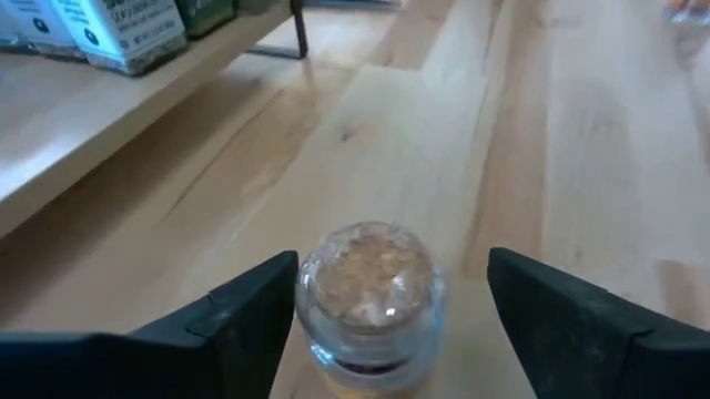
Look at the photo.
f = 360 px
hey, in this photo is the cork-coloured lid on the left or right side of the shelf board seen at 78,109? -> right
Taking the shelf board seen at 78,109 as the fixed target, in which direction, right or left, must the cork-topped jar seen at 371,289 travel within the frame? -> left
Okay, so there's the shelf board seen at 78,109. Is the cork-coloured lid closer to the camera than that, or farther? -> closer
Ignoring left and right, is the cork-topped jar up or down from the shelf board seen at 78,109 in the picture? -> down
Along the camera's depth axis, is the cork-topped jar farther or closer than the shelf board seen at 78,109? -> closer
